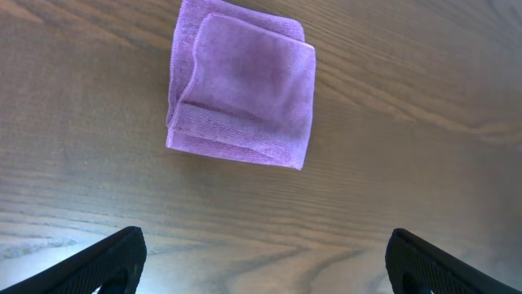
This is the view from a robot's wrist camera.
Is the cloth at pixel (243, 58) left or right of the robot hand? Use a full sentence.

Horizontally, the cloth at pixel (243, 58) is offset from the gripper to the left.

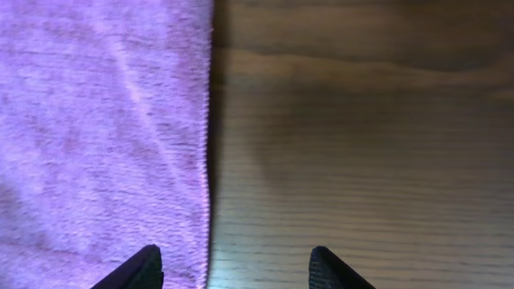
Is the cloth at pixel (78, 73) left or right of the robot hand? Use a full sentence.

Horizontally, the cloth at pixel (78, 73) is offset from the gripper to the left.

